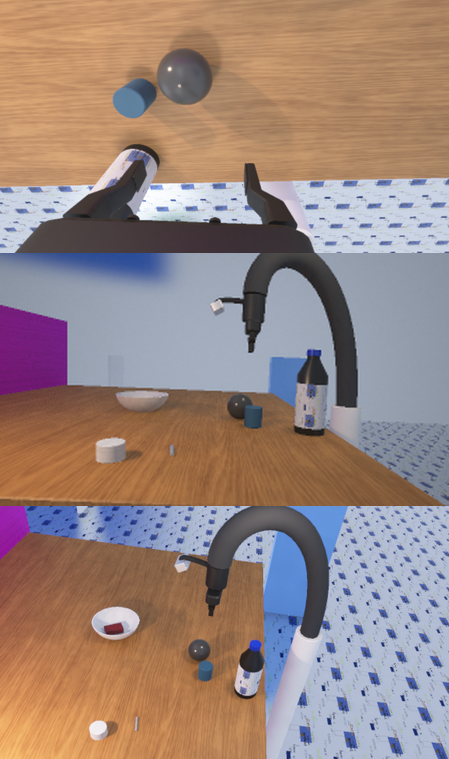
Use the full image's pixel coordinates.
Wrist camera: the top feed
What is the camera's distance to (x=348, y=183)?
1550mm

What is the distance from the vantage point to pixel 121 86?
0.288 metres

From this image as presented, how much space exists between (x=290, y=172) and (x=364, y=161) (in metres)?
0.122

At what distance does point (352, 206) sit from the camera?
5.473 ft

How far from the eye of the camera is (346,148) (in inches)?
12.97

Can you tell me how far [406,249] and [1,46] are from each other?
114.29 inches

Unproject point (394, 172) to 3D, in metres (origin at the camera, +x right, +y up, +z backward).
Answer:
(0.293, -0.079, -0.350)

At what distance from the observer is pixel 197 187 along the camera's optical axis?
1.603 meters

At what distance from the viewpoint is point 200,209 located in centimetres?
172.2

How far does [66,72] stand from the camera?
28.1cm

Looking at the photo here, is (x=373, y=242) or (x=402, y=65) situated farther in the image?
(x=373, y=242)

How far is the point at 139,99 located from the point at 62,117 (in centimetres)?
16.3

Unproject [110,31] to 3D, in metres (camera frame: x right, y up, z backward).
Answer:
(-0.143, 0.119, -0.255)

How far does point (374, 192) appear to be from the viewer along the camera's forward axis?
5.201 feet

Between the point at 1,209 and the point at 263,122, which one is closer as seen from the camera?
the point at 263,122

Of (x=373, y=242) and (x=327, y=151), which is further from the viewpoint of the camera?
(x=373, y=242)

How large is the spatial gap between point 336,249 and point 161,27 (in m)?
2.433
